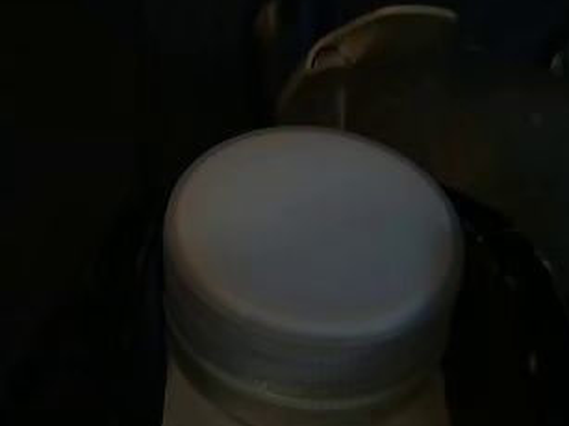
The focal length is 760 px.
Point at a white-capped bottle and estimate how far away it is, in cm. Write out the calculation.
Position in the image: (314, 271)
Endpoints: (171, 355), (437, 364)
Apparent size = sqrt((437 - 171)**2 + (364 - 355)**2) = 266 px
Real size ~ 3.0 cm
Distance from the camera = focal length * real size / apparent size = 760 * 3.0 / 266 = 8.6 cm
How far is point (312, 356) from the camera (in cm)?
7.7
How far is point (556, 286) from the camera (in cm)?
8.0
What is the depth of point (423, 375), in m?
0.084
